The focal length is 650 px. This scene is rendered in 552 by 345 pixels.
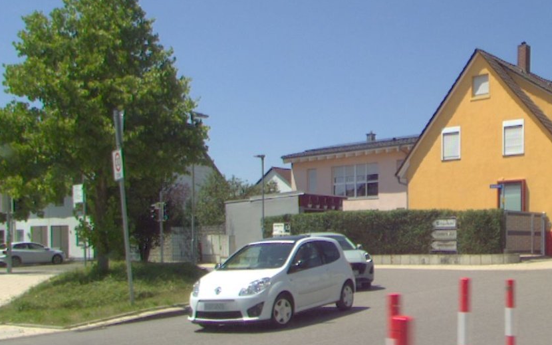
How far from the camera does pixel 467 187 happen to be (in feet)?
102

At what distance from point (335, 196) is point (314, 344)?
26755mm

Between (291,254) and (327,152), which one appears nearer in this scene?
(291,254)

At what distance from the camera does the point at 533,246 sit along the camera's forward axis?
2675 centimetres

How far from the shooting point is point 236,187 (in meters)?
45.9

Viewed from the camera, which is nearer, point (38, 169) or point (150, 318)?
point (150, 318)

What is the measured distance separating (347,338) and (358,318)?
2.28 metres

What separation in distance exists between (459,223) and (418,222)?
15.7ft

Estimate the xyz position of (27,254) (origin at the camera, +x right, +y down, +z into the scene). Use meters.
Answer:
(-14.76, 4.96, 43.33)

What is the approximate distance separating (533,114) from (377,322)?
21113 millimetres

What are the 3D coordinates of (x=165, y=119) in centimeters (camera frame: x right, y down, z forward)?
(-280, -130, 1847)

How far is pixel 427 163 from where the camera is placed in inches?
1298

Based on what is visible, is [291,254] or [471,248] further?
[471,248]

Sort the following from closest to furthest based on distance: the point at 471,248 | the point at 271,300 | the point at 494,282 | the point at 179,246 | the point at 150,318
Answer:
the point at 271,300 < the point at 150,318 < the point at 494,282 < the point at 471,248 < the point at 179,246

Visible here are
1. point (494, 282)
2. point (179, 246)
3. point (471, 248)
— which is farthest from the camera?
point (179, 246)

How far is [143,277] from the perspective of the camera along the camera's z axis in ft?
58.2

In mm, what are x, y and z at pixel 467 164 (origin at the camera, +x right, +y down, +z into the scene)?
(9334, -478, 31156)

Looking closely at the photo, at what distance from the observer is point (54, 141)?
1783 centimetres

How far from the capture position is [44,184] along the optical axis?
1799 cm

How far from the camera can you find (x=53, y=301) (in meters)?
15.8

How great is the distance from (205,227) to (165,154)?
22.4m

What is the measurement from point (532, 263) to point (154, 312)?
1608 cm

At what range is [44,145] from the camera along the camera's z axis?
704 inches
